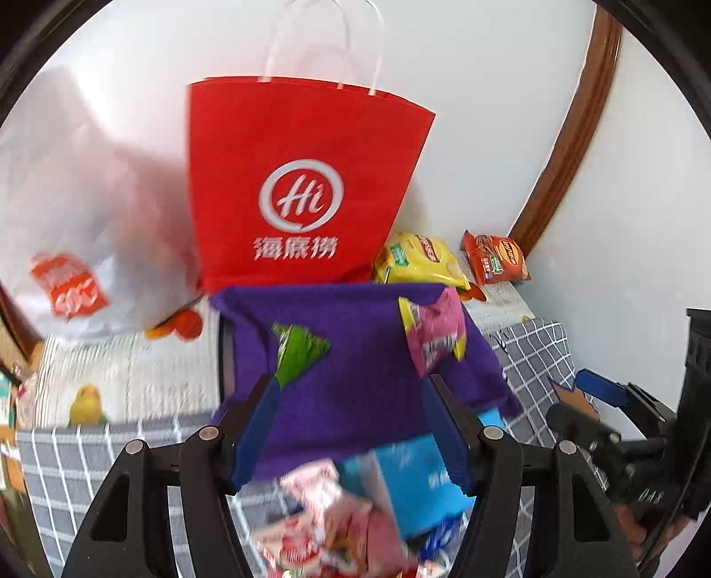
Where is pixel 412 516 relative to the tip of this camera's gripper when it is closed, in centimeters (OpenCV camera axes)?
(5.2, 14.0, 4.4)

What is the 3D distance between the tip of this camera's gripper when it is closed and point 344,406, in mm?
171

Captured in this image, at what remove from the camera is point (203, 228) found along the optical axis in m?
0.24

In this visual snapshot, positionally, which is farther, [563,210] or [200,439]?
[563,210]

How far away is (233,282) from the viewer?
313mm

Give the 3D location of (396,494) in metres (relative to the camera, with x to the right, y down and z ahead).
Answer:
(0.038, 0.155, 0.186)

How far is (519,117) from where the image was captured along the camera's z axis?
357 mm

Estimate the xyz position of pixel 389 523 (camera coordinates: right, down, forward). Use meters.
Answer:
(0.031, 0.176, 0.171)

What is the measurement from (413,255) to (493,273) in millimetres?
210

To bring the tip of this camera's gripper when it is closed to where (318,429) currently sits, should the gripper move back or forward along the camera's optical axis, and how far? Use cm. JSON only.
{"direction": "forward", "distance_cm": 13.0}

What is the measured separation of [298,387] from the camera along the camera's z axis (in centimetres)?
28.6

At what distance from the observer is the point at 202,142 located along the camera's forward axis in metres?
0.18

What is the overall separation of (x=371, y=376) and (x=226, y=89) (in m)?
0.33

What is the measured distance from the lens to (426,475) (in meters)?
0.20

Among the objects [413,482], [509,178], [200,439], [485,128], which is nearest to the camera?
[200,439]

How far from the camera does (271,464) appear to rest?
20.0 cm

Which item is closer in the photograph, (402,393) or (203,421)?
(203,421)

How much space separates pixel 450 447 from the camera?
0.251 feet

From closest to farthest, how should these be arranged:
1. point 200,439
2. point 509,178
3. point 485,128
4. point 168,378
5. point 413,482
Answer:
point 200,439 < point 413,482 < point 168,378 < point 485,128 < point 509,178

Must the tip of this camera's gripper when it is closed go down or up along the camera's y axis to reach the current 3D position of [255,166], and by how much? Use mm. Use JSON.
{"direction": "up", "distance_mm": 164}

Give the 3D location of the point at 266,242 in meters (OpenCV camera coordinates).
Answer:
(-0.094, -0.073, 0.289)

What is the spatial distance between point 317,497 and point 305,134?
32.5cm

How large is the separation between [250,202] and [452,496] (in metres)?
0.34

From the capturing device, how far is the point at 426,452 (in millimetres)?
213

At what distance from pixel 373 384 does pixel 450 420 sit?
0.781ft

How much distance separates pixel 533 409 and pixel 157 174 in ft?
2.14

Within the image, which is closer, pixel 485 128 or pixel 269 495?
pixel 269 495
